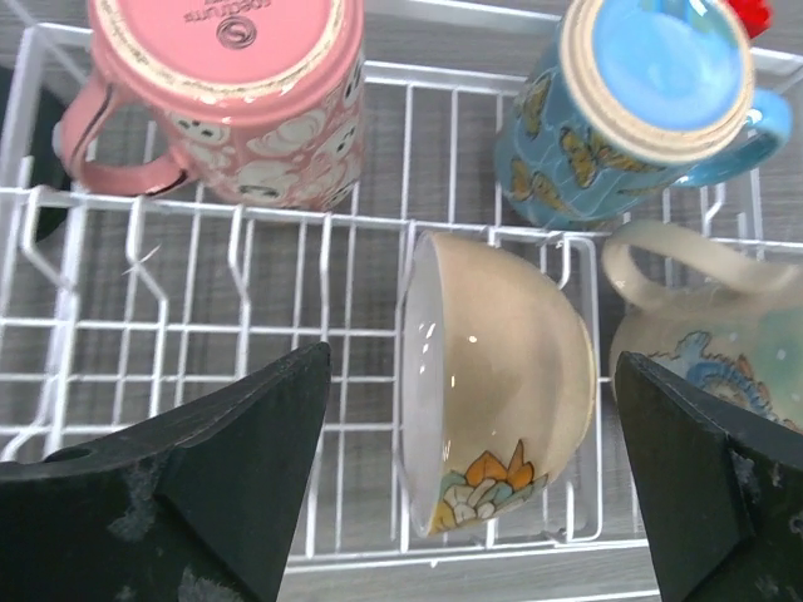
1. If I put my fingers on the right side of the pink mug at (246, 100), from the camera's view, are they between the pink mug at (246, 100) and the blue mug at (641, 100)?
yes
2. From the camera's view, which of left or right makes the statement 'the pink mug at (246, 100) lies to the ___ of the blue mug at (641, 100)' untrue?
right
